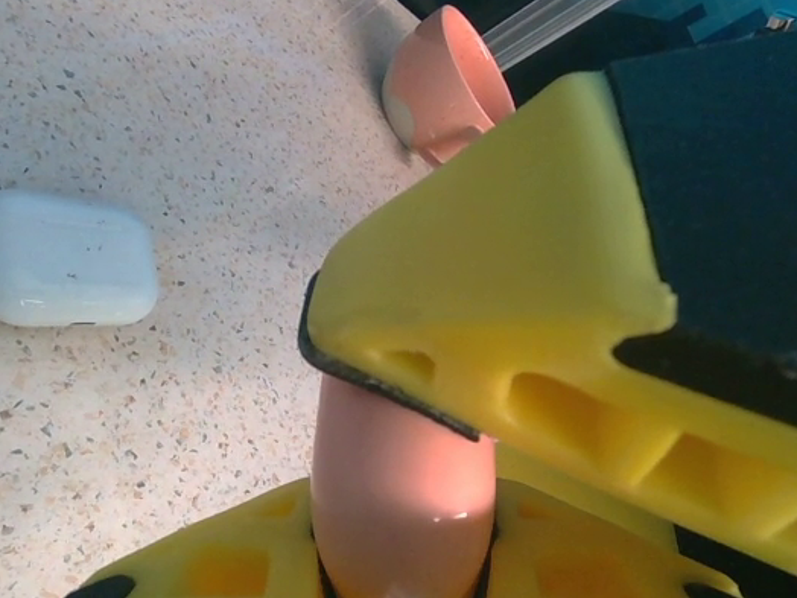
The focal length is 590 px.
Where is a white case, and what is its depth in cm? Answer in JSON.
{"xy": [52, 260], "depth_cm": 18.3}
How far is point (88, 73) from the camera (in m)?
0.249
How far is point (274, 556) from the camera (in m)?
0.066
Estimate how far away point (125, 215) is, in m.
0.212
